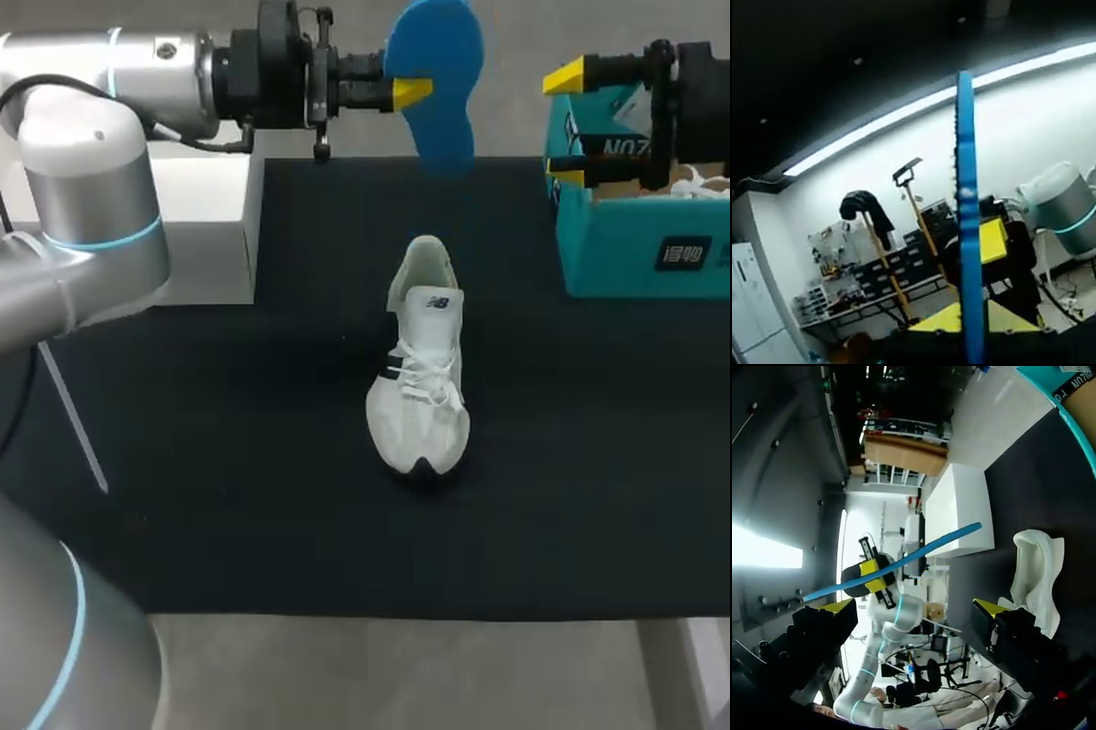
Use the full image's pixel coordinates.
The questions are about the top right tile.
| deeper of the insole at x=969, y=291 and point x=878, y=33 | Point x=878, y=33 |
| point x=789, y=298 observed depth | 3.00 m |
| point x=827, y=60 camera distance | 2.99 m |
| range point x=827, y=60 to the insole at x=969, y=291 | 3.44 m |
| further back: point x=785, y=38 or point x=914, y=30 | Point x=914, y=30 |
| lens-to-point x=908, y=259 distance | 2.83 m |
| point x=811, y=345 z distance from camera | 2.84 m |
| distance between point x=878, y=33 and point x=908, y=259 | 2.53 m |
